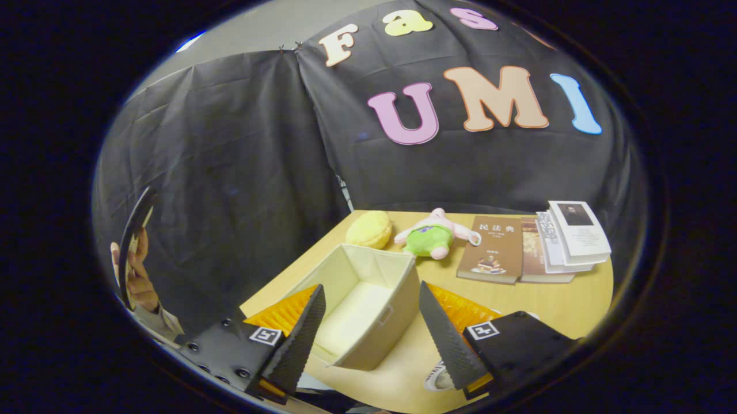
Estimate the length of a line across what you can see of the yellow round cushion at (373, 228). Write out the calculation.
Real size ≈ 14.7 cm
Opposite edges: (351, 224), (392, 232)
Apparent size = √((392 - 351)² + (232 - 224)²) = 42 px
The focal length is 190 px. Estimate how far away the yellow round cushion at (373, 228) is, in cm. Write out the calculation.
Depth = focal length · real size / apparent size = 190 · 14.7 / 42 = 66.5 cm
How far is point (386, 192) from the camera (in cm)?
97.1
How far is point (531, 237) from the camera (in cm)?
40.2
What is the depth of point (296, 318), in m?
0.086
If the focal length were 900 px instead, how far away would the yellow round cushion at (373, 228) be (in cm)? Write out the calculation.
Depth = focal length · real size / apparent size = 900 · 14.7 / 42 = 315.0 cm
